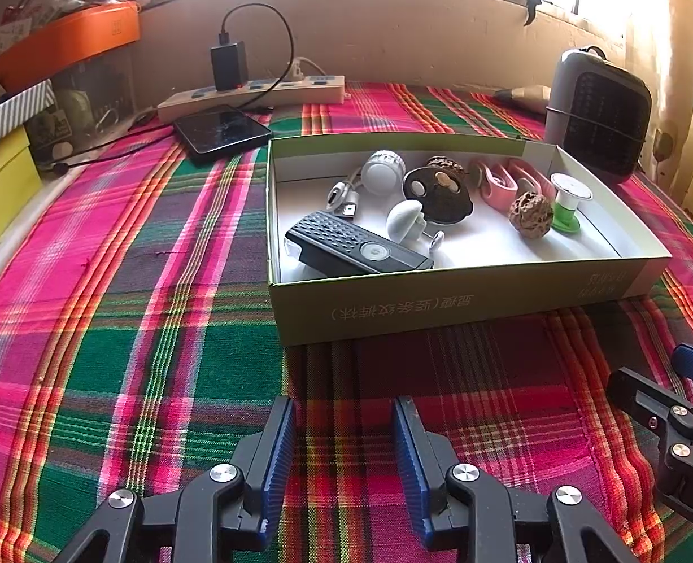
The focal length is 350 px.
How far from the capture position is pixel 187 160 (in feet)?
0.941

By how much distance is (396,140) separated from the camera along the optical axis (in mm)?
234

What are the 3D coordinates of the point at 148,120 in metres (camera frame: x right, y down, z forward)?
(-0.291, -0.250, 0.421)

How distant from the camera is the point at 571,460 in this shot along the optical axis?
105mm

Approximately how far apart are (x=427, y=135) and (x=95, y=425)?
266 mm

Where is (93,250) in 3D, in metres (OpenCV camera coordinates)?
(-0.177, -0.027, 0.198)

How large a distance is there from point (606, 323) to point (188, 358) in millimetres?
217

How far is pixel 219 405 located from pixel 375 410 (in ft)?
0.201

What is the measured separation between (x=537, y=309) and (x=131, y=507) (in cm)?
18.0

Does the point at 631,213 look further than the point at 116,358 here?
Yes

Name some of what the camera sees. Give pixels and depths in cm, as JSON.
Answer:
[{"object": "black remote", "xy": [357, 245], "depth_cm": 15.5}]

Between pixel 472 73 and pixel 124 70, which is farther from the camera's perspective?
pixel 472 73

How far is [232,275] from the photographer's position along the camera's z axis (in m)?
0.176

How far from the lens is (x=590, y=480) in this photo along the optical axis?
97mm

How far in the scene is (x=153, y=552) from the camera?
54 mm

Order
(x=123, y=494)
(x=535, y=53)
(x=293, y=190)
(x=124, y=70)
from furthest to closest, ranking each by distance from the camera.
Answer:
(x=535, y=53) > (x=124, y=70) > (x=293, y=190) > (x=123, y=494)

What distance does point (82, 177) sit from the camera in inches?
11.46

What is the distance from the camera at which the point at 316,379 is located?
0.134 meters
